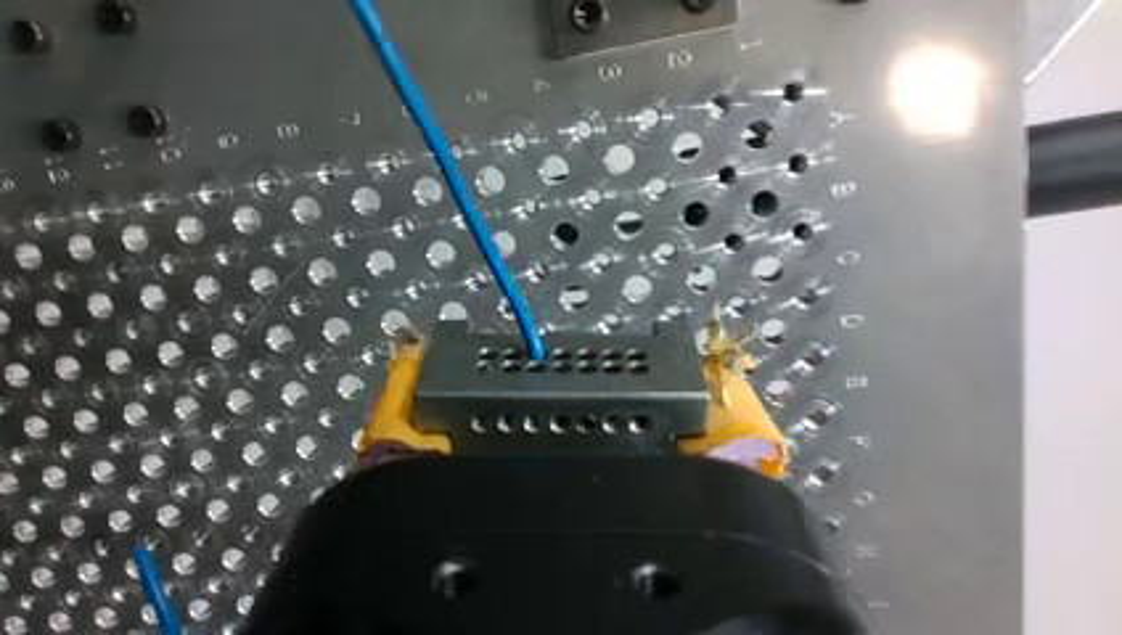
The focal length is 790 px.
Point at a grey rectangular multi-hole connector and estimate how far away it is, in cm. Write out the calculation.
Position in the image: (609, 398)
Opposite edges: (419, 388), (705, 388)
Size in the image = 705 − 419 = 286 px
Real size ≈ 4.1 cm
Depth = focal length × real size ÷ size in the image = 790 × 4.1 ÷ 286 = 11.3 cm
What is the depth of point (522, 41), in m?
0.23
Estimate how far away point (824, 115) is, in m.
0.23
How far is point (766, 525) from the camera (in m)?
0.08
